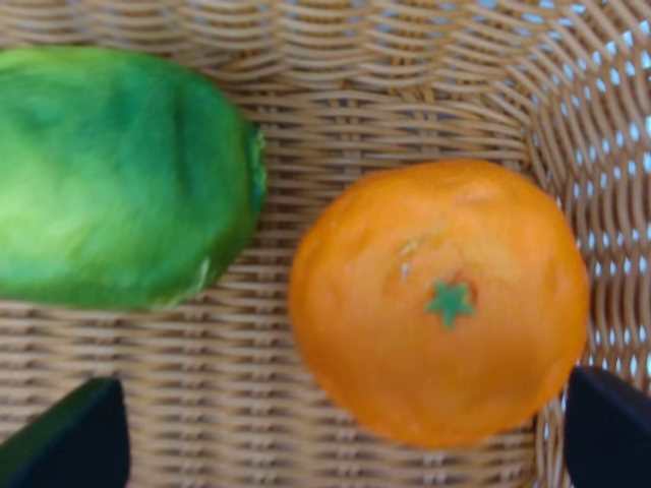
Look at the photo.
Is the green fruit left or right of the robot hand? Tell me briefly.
Left, judging by the image.
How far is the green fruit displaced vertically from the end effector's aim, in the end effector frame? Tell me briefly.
Should be 3.7 centimeters up.
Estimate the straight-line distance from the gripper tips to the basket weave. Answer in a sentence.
I estimate 11.1 centimeters.
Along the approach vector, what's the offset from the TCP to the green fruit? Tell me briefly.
About 3.0 centimeters along the axis.
